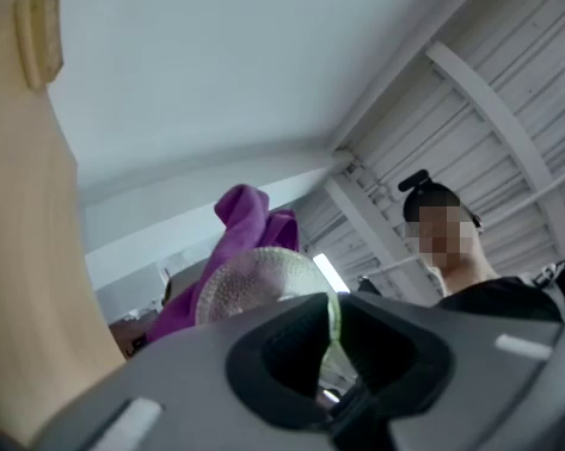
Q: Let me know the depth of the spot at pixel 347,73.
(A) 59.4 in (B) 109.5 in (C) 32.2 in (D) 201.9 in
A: C
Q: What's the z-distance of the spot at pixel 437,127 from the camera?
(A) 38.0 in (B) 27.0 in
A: A
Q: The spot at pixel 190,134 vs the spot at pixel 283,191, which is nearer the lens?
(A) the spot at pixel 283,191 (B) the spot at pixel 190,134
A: B
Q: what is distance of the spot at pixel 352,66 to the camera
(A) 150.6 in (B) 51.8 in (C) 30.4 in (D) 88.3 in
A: C
